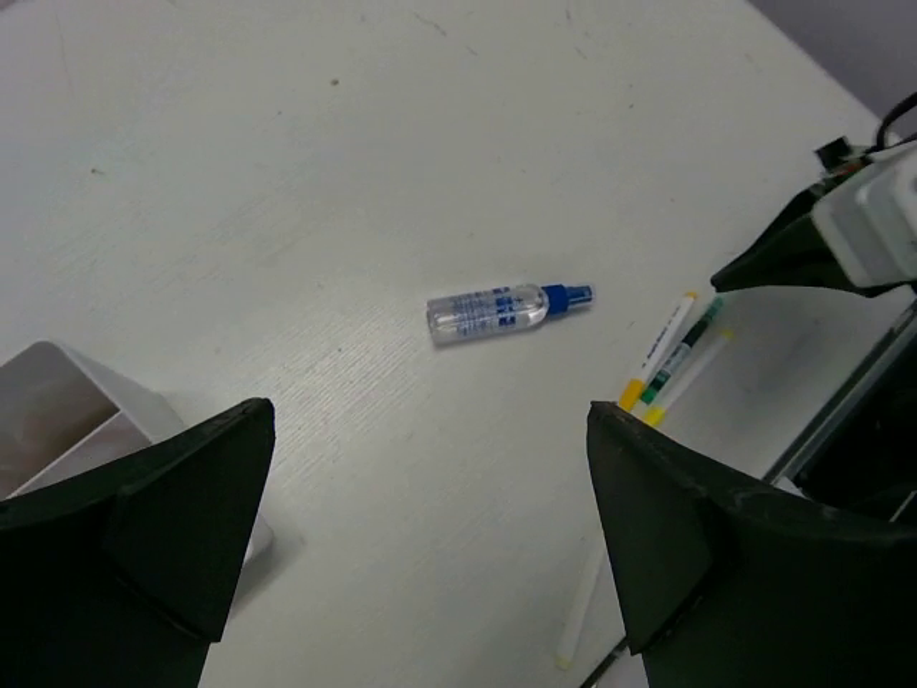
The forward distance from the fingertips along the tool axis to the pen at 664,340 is 8 in.
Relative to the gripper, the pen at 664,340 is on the right.
